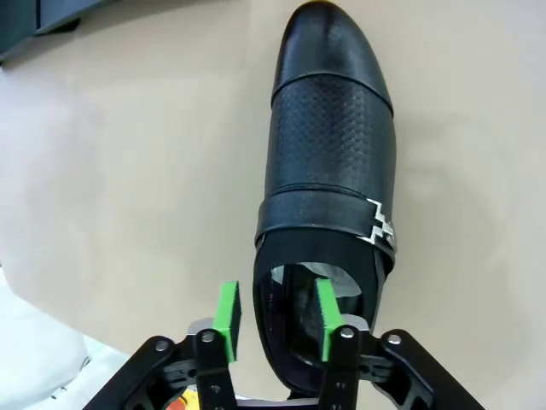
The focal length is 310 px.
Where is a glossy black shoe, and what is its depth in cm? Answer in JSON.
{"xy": [325, 226], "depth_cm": 15.4}
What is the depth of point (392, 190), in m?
0.18
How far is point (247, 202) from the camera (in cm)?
25.7
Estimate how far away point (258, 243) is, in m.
0.18
